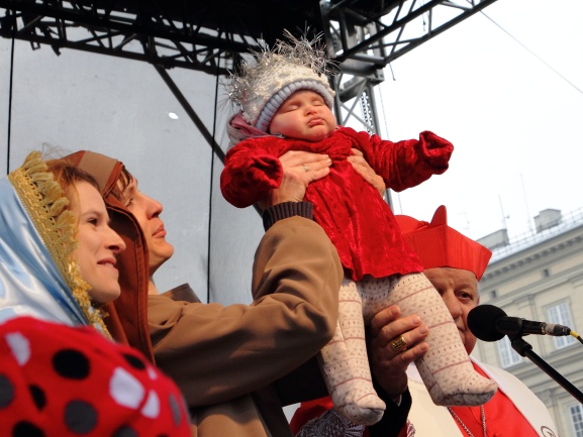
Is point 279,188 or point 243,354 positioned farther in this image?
point 279,188

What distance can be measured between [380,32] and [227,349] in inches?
164

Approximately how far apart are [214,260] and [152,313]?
258cm

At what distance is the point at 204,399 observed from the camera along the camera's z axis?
2301mm

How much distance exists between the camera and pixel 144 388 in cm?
109

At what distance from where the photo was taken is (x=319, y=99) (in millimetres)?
3037

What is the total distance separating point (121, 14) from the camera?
5.56 meters

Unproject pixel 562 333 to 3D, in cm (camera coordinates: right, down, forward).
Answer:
(71, 30, 267)

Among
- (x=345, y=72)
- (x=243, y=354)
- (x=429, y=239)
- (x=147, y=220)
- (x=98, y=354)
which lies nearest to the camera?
(x=98, y=354)

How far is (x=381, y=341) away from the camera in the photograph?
8.93 ft

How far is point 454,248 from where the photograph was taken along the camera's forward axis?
153 inches

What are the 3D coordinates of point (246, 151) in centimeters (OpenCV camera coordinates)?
(-12, -18, 275)

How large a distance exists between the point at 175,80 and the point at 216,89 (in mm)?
257

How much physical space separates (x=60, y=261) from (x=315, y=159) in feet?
3.73

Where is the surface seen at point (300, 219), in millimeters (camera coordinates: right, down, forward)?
(23, 3, 2625)

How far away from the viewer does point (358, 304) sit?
2685mm

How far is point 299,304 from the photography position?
2.31 metres

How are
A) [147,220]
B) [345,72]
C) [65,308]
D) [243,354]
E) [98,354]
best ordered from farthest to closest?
[345,72]
[147,220]
[243,354]
[65,308]
[98,354]

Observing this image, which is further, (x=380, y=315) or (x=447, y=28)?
(x=447, y=28)

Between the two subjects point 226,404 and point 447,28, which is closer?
point 226,404

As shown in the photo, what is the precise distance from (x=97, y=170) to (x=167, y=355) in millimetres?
479

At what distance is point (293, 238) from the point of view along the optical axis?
8.28 ft

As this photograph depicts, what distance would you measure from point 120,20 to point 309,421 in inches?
123
